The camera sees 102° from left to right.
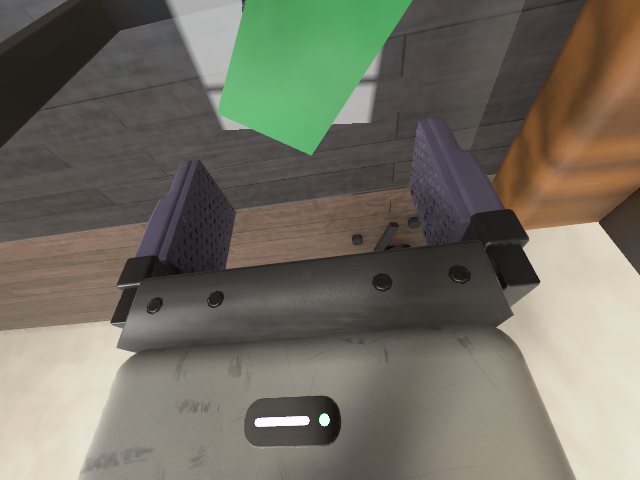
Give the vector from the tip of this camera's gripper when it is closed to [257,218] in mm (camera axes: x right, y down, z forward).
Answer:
(-374, -98, 1455)

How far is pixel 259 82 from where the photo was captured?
0.178 m

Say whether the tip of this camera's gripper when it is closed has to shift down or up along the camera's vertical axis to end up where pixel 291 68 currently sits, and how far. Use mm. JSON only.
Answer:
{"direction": "up", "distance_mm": 80}

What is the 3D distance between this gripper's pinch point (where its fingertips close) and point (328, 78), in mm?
92

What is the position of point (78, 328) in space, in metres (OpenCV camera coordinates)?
(-2.834, 1.039, 3.069)

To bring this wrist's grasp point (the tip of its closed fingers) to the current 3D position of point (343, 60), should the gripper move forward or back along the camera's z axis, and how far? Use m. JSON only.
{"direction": "forward", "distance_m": 0.041}

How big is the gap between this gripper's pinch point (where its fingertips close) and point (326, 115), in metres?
0.096

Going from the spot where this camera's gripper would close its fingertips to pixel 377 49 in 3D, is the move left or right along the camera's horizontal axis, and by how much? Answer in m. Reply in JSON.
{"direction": "right", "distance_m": 0.040}

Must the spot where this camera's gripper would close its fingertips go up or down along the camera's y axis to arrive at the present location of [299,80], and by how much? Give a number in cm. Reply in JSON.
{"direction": "up", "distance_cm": 7.6}

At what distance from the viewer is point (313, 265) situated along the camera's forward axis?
0.069 meters

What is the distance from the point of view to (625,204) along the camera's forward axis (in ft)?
0.714

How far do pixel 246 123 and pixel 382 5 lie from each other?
11.5cm

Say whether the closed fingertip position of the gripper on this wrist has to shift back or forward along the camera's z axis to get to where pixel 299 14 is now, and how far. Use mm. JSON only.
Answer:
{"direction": "forward", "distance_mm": 21}

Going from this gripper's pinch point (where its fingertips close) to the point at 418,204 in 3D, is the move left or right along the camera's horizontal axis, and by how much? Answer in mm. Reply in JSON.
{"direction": "right", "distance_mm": 49}

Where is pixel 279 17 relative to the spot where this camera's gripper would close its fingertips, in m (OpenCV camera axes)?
(-0.019, -0.095, 0.022)

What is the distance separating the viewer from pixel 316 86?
0.181 m

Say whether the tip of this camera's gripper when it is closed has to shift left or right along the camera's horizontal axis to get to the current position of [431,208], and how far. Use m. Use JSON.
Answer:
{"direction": "right", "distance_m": 0.047}

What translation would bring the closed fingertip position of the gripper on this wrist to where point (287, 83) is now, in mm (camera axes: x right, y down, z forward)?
(-18, -75, 52)

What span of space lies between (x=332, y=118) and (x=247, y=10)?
82 mm

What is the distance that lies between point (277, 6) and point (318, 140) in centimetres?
8.9
